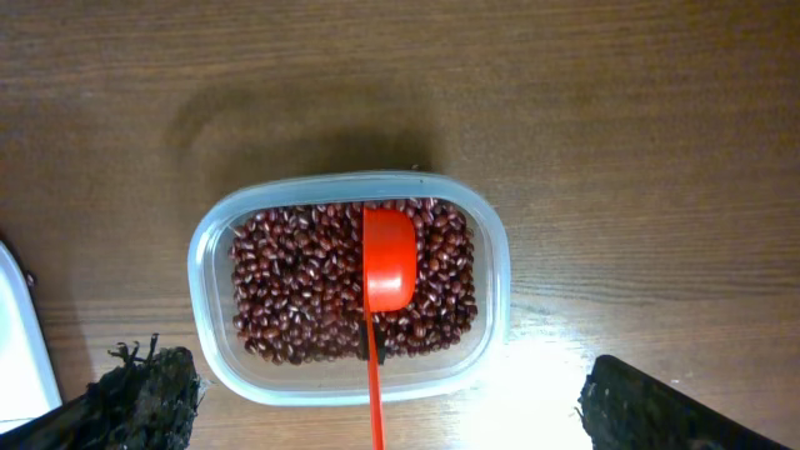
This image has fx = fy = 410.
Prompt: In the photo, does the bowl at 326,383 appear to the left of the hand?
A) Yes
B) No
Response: A

